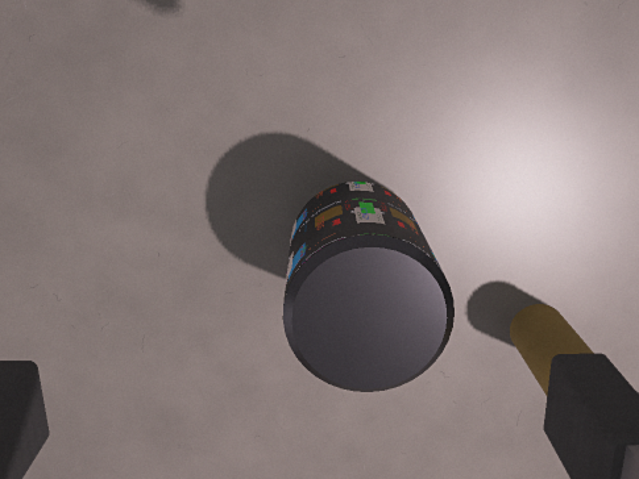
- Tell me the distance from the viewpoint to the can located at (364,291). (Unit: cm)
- It's 28.2 cm away.
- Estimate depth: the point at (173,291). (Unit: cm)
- Looks like 39.9 cm.
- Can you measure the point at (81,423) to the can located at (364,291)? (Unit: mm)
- Roughly 244 mm.
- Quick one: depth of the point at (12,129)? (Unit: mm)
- Estimated at 370 mm.
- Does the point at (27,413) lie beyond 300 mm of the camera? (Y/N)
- N
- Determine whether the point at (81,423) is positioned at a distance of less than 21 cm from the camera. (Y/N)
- N
